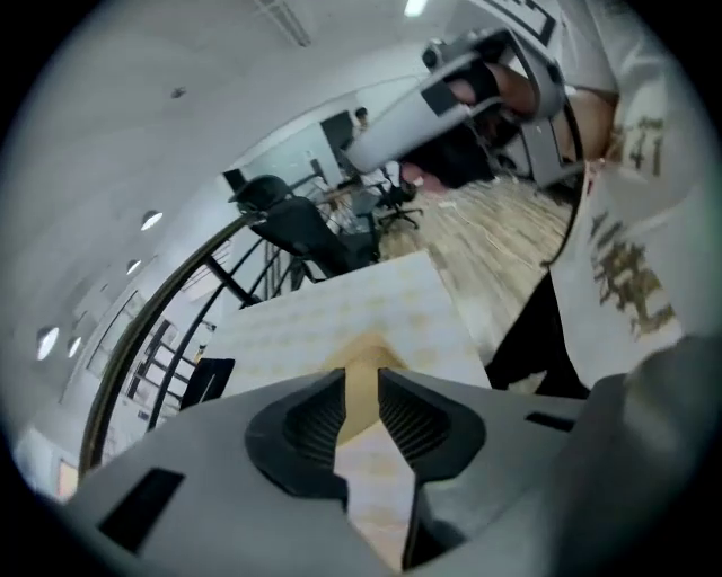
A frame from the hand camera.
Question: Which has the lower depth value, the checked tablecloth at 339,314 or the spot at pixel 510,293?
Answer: the checked tablecloth at 339,314

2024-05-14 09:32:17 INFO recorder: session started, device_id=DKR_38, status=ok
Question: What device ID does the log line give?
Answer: DKR_38

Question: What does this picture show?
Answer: A fisheye view from a gripper with black ridged fingers over a table, with a person's arm holding another grey and white device, and office chairs and a railing in the background.

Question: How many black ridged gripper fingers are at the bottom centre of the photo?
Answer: There are two.

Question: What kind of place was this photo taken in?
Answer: It was taken indoors, in what looks like an office or workspace.

